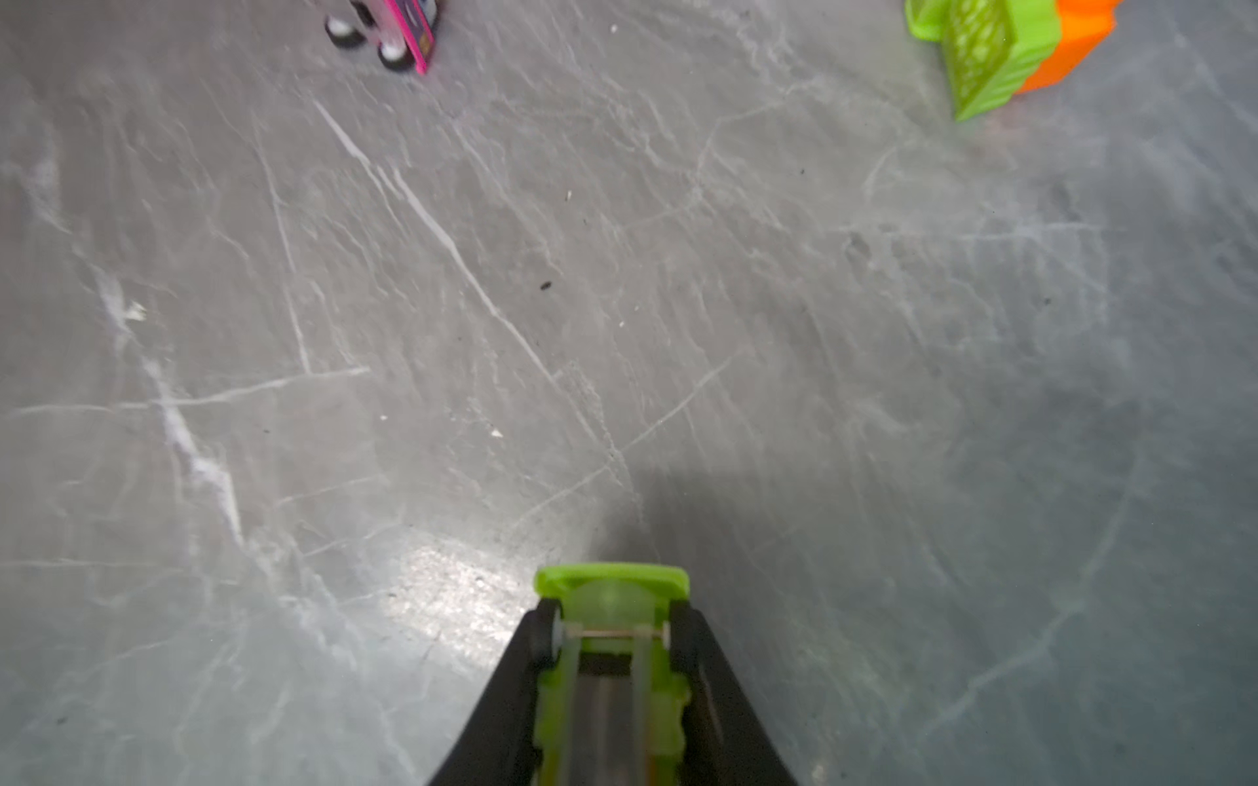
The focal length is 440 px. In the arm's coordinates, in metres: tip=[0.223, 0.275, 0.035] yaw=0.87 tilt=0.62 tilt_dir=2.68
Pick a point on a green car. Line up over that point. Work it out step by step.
Green car: at (611, 587)
Going straight down, the gripper lands at: (608, 631)
Gap right in the picture: about 0.002 m
Gap up in the picture: about 0.011 m
Picture right, in the arm's axes = (cos(yaw), sin(yaw)) = (cos(0.87), sin(0.87)) = (0.645, 0.764)
Picture up, in the arm's axes = (-sin(yaw), cos(yaw)) = (-0.764, 0.645)
Move = gap right * picture right + gap up * picture up = 0.002 * (0.645, 0.764) + 0.011 * (-0.764, 0.645) = (-0.007, 0.009) m
Goal = tip + move = (0.223, 0.275) + (-0.007, 0.009) = (0.216, 0.284) m
Distance to move = sqrt((-0.007)^2 + 0.009^2) = 0.011 m
Lined up before moving (within 0.02 m)? 0.011 < 0.02, so yes
